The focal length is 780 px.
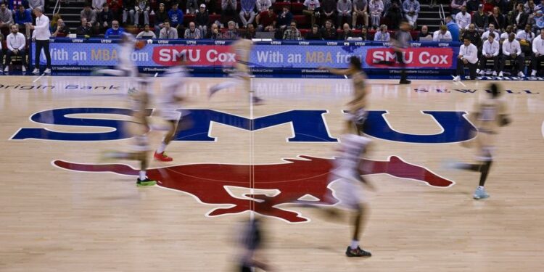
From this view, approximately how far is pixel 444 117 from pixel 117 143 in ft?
26.5

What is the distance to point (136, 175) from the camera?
14164mm

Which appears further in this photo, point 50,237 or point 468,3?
point 468,3

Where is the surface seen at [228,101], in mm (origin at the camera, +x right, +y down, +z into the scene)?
(-1193, -927, 21094)

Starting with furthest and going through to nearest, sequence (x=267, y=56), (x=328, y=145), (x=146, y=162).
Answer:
(x=267, y=56)
(x=328, y=145)
(x=146, y=162)

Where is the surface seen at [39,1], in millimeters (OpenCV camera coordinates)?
(-8779, -5095, 29297)

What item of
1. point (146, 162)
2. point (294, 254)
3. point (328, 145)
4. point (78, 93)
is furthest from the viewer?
point (78, 93)

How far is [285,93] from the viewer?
877 inches

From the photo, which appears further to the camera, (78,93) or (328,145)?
(78,93)

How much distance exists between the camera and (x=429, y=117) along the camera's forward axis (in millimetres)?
19281

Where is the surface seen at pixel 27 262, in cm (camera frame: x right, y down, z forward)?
(-317, 165, 1006)

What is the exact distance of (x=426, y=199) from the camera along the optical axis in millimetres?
13031

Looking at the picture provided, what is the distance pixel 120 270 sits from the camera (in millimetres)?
9891

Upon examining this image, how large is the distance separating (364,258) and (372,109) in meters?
9.96

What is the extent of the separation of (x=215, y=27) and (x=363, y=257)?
56.0 feet

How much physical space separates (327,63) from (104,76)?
7.23 m

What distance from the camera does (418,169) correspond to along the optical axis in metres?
14.8

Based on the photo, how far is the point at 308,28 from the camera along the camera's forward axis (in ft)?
96.2

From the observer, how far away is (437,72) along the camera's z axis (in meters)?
25.7

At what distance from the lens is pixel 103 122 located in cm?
1833

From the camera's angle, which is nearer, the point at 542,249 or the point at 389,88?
the point at 542,249

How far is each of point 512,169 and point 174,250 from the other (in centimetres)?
740

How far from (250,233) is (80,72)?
1953 cm
